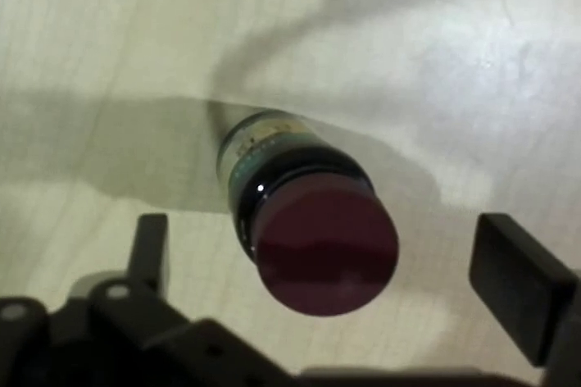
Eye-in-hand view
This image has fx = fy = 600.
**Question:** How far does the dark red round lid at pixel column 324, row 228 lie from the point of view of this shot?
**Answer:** That's 168mm.

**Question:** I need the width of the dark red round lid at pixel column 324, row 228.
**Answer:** 40mm or so.

